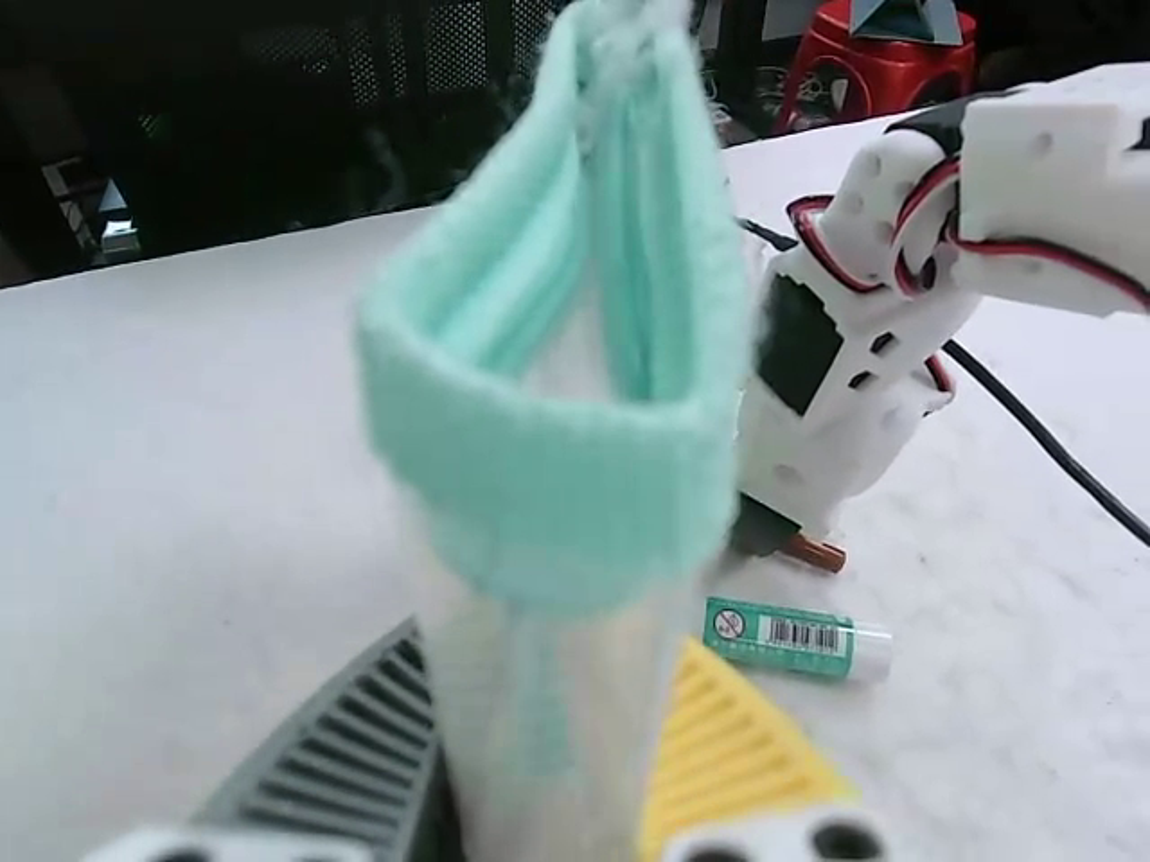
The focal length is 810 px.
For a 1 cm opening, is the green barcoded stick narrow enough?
no
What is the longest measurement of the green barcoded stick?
6.3 cm
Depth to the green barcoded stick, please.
26.3 cm
